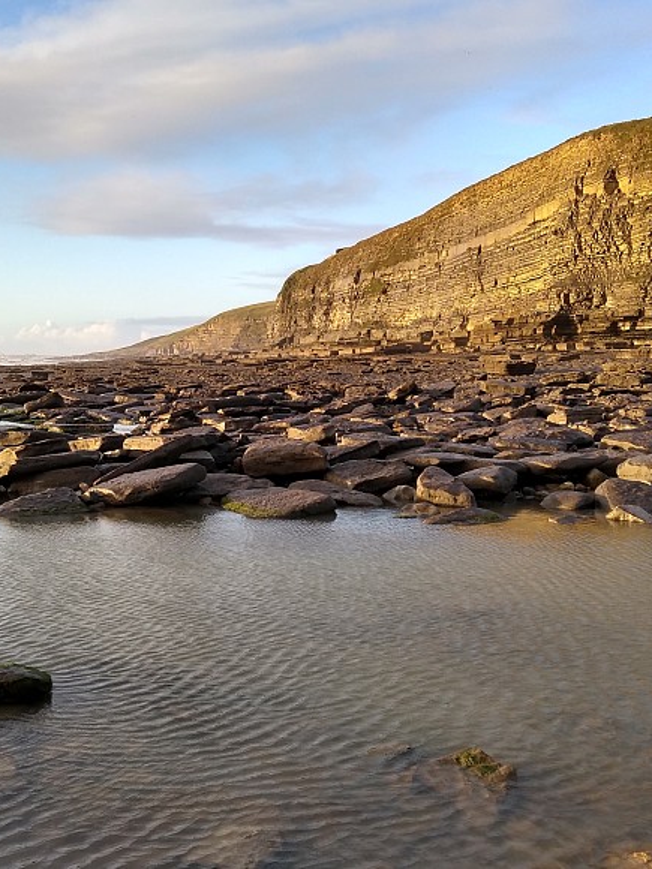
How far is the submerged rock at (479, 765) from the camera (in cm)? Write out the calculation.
Edge pixels: (454, 752), (513, 780)
Physical size ≈ 30.2 cm
Size in the image = √((513 - 454)² + (780 - 752)²) = 65 px
Focal length ≈ 800 px
Distance from the camera = focal length · physical size / size in the image = 800 · 30.2 / 65 = 371.7 cm
